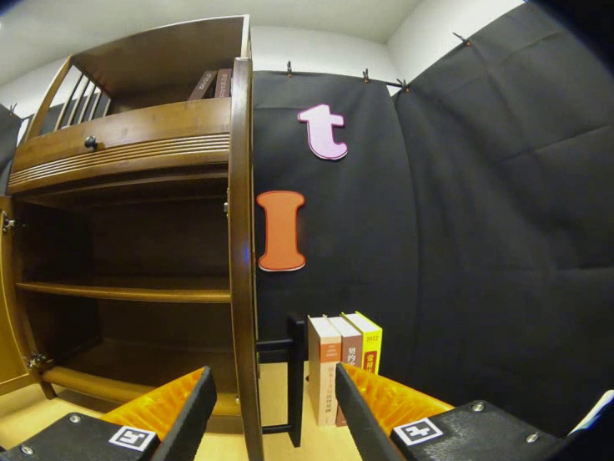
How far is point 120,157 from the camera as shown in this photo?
38.4 cm

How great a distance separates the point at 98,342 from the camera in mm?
652

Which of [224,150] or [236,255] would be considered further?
[224,150]

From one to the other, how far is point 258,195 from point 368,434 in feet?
3.134

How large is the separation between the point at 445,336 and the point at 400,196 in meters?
0.653

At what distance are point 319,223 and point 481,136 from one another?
2.376 feet

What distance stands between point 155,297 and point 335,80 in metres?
1.261

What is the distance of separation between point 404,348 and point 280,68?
155.3 cm

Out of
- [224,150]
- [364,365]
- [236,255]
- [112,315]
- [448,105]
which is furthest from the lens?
[448,105]

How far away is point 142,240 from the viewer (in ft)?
2.361

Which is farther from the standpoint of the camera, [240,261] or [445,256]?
[445,256]

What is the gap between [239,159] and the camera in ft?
0.452

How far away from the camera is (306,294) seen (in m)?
0.972

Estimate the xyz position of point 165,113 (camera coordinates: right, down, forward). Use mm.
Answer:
(-258, -260, 410)

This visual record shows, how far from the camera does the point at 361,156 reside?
105.8 cm

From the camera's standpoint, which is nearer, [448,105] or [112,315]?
[112,315]

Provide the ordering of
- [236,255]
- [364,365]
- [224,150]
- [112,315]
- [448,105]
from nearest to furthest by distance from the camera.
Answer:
[236,255]
[224,150]
[364,365]
[112,315]
[448,105]

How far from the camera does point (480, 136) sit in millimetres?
745

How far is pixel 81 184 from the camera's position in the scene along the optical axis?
1.236 feet

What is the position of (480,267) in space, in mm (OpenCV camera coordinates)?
(595, 129, 757)

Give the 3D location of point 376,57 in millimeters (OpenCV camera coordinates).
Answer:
(657, -1663, 1765)

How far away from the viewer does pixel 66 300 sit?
1.788 ft

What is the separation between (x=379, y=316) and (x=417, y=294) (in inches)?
7.63
